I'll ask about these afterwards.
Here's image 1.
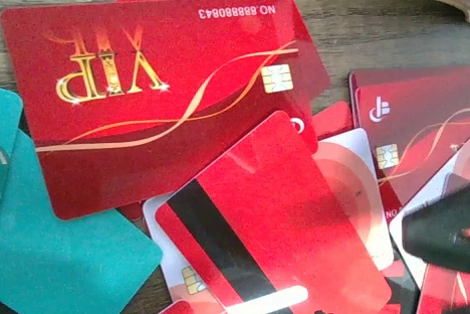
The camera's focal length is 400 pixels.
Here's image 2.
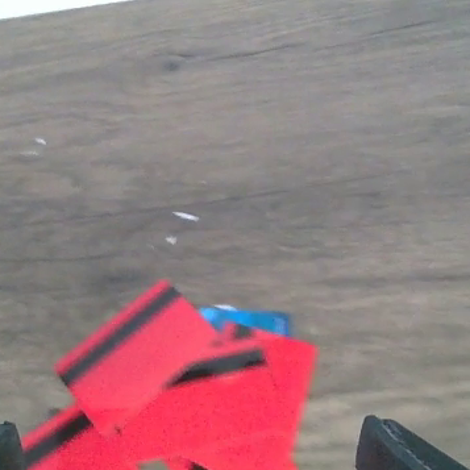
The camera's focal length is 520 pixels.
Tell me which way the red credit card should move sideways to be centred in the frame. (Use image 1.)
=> right
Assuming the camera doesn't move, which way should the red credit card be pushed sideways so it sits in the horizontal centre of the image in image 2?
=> right
